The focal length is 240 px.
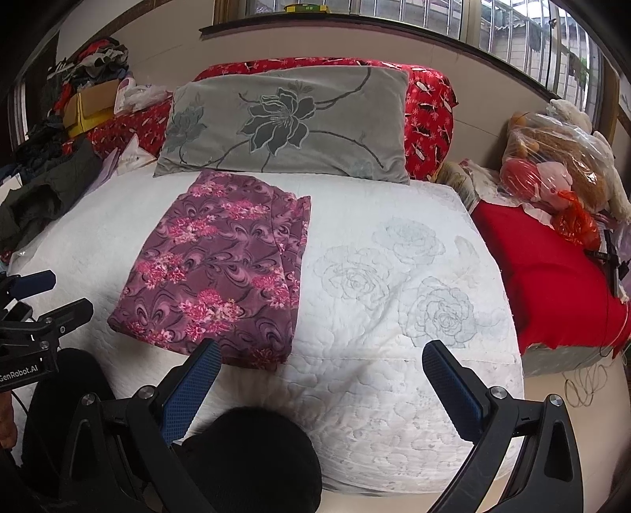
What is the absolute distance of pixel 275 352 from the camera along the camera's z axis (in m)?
0.208

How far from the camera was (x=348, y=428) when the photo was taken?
215mm

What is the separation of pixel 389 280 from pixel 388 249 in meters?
0.062

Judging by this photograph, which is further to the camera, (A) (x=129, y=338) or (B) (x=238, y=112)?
(B) (x=238, y=112)

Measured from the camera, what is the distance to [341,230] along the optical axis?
384 millimetres

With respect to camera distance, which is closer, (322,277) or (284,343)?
(284,343)

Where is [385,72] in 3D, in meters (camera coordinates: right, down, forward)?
(0.158, -0.472, 0.427)

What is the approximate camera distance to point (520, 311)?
36.7 centimetres

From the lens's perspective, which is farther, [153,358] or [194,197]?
[194,197]

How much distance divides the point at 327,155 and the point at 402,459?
0.569 metres

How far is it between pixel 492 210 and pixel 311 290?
588 millimetres

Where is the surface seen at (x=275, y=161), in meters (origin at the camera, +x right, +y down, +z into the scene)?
(-0.103, -0.251, 0.520)

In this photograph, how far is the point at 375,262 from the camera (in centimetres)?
33.9

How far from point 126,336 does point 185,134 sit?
0.540 metres

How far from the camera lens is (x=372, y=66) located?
0.423 metres

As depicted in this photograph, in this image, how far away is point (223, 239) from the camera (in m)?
0.286

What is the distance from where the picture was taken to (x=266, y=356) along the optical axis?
20.9cm
